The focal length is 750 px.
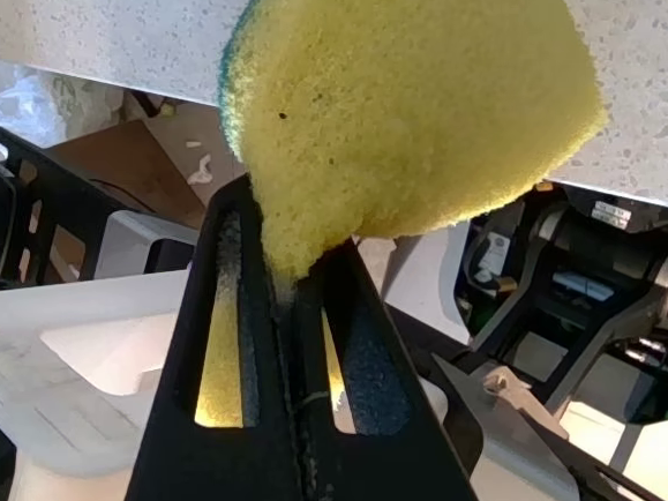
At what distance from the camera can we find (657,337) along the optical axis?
3.676 ft

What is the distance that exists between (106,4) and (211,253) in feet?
1.292

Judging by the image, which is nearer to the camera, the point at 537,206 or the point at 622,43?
the point at 622,43

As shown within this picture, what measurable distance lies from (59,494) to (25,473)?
0.014m

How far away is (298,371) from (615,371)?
113.5 centimetres

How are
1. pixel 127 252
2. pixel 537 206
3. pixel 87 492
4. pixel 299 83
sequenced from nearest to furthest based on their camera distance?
1. pixel 299 83
2. pixel 87 492
3. pixel 127 252
4. pixel 537 206

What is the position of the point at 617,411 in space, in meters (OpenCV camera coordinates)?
(0.395, 0.229, 1.151)

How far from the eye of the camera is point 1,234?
1.981 ft

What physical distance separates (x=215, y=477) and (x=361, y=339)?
0.033 meters

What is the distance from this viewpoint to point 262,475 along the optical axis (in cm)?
9.0

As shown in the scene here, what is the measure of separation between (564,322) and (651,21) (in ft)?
2.524

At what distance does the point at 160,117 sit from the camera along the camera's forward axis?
187.7cm

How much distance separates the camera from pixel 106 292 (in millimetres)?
399

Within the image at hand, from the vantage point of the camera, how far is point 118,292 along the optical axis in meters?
0.405

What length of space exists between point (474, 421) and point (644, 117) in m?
0.193

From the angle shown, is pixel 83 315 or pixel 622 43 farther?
pixel 83 315

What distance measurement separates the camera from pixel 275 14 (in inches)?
4.38

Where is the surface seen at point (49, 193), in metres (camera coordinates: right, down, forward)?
(-0.244, -0.049, 0.603)

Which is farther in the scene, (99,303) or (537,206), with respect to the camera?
(537,206)

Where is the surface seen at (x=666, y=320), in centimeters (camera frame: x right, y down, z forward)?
(43.6, 9.3, 109.0)

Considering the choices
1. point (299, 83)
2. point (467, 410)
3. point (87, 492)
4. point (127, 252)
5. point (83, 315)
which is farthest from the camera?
point (127, 252)

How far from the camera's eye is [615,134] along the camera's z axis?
11.68 inches

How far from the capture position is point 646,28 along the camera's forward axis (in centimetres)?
27.8
